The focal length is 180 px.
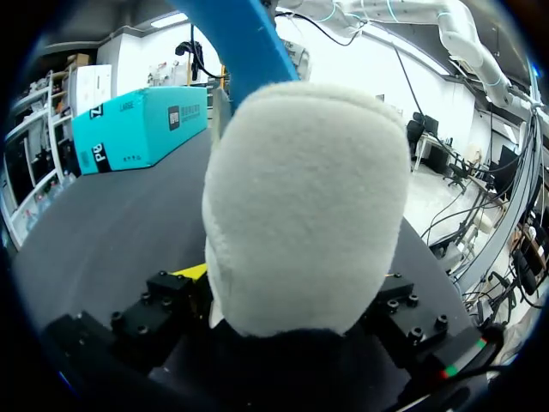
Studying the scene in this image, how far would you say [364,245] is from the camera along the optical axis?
43mm

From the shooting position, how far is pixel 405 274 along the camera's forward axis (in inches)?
4.99

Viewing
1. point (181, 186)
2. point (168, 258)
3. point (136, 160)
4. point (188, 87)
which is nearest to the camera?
point (168, 258)

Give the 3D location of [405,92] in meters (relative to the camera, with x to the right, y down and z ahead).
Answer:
(2.534, -2.194, 2.442)

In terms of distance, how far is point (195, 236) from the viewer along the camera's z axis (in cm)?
15.4

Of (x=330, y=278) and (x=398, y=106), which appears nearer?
(x=330, y=278)

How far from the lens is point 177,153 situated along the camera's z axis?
0.35 metres

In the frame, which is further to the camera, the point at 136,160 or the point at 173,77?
the point at 173,77

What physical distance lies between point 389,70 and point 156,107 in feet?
12.61

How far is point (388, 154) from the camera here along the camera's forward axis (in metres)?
0.04

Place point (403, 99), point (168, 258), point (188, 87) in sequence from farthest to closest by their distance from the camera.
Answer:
1. point (403, 99)
2. point (188, 87)
3. point (168, 258)

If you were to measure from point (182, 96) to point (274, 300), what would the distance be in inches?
19.70

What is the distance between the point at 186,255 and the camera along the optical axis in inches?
5.30

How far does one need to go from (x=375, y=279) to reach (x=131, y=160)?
0.41 meters

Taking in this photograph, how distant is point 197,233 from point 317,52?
10.769ft

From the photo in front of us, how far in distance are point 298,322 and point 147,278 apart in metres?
0.13

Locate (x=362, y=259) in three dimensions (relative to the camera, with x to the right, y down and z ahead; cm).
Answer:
(2.3, 1.6, 4.4)

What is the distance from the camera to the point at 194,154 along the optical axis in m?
0.35

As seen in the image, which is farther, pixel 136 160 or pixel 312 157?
pixel 136 160

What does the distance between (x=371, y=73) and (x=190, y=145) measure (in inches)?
136.09

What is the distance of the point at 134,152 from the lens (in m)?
0.26

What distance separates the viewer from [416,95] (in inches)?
91.76

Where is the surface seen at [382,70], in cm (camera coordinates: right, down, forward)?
(191.9, -243.1, 227.1)
